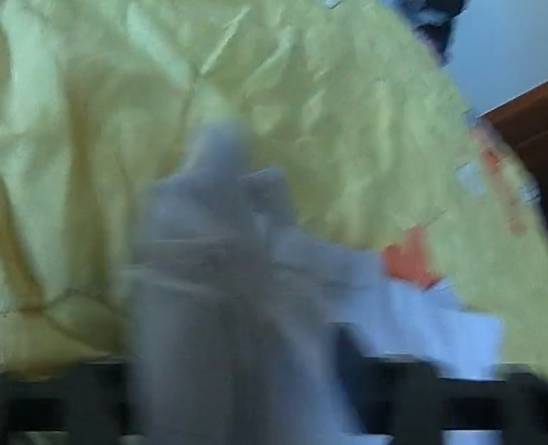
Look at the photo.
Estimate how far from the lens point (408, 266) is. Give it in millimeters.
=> It's roughly 308 millimeters from the lens.
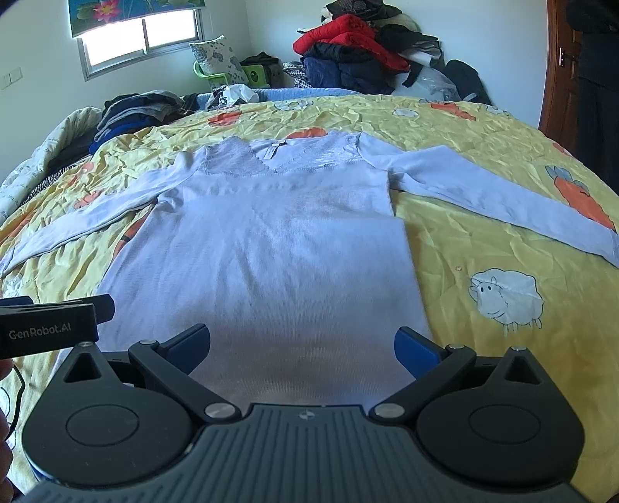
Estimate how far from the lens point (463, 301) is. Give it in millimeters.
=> It's roughly 196 millimeters from the lens.
